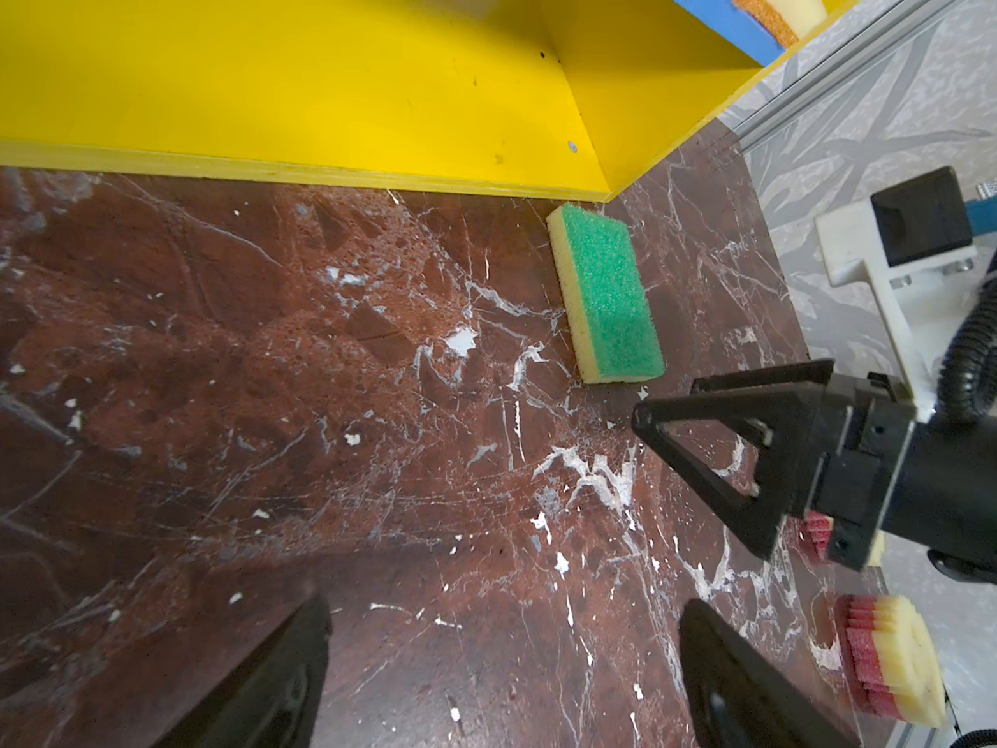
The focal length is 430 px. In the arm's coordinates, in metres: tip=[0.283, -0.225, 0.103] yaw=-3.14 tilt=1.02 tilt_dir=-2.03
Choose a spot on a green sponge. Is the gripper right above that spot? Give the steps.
Green sponge: at (617, 349)
Spot straight below the gripper: (348, 608)
Offset right in the image ≈ 0.152 m
Offset up in the image ≈ 0.140 m
Image right, in the arm's axes = (cos(yaw), sin(yaw)) = (cos(-3.14), sin(-3.14)) = (-1.000, -0.002)
Image up, in the arm's axes = (-sin(yaw), cos(yaw)) = (0.002, -1.000)
Move = offset right × image right + offset up × image up = 0.152 × (-1.000, -0.002) + 0.140 × (0.002, -1.000) = (-0.152, -0.140) m
Goal = tip + move = (0.283, -0.225) + (-0.152, -0.140) = (0.131, -0.365) m
Length of the move = √((-0.152)² + (-0.140)²) = 0.207 m
Lined up (within 0.02 m)? 0.207 ≥ 0.02, so no
